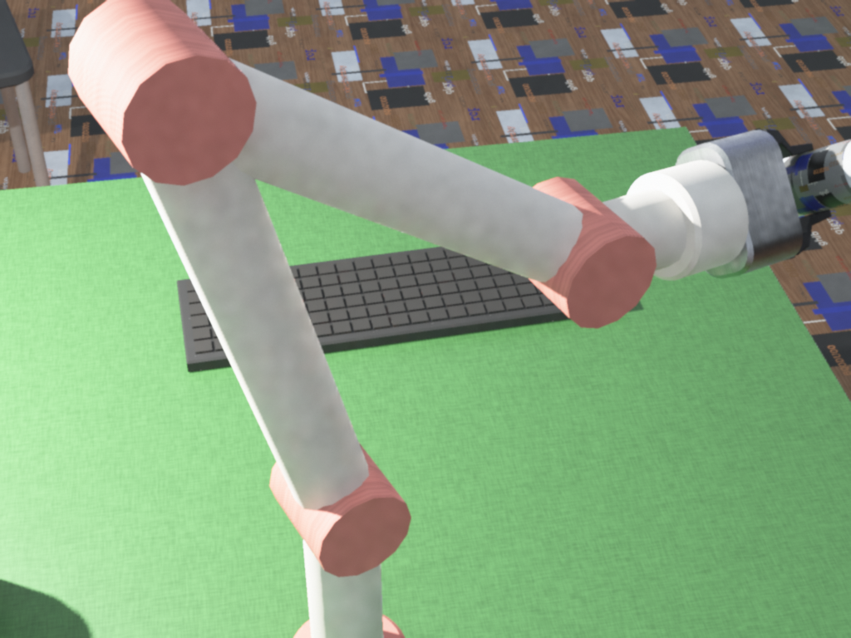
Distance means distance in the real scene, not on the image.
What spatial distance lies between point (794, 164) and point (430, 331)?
45.7cm

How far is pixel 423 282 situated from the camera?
138.1cm

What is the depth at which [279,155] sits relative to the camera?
689 mm

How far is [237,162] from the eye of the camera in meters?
0.686

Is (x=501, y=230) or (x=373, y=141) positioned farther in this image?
(x=501, y=230)

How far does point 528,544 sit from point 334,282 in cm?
37.3

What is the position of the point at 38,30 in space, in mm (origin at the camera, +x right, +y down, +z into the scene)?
(-1031, -769, 3675)

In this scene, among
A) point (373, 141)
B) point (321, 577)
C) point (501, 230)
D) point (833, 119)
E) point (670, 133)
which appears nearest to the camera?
point (373, 141)

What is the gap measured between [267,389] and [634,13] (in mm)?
3153

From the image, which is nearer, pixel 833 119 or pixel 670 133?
pixel 670 133

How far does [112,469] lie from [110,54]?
632 millimetres

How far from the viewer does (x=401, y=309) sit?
134.9cm

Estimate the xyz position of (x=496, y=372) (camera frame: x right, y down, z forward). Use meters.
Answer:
(0.067, 0.051, 1.303)

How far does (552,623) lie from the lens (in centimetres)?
107.7

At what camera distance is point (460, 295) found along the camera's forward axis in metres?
1.371

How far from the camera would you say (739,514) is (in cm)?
116.4

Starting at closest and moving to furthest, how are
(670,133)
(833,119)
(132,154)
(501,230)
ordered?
(132,154)
(501,230)
(670,133)
(833,119)

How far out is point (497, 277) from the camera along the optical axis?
4.553 feet

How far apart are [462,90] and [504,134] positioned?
22.3cm

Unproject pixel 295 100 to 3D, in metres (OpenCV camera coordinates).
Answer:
(-0.065, -0.110, 0.693)

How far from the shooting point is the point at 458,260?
1.410 m

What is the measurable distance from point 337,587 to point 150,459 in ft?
1.130
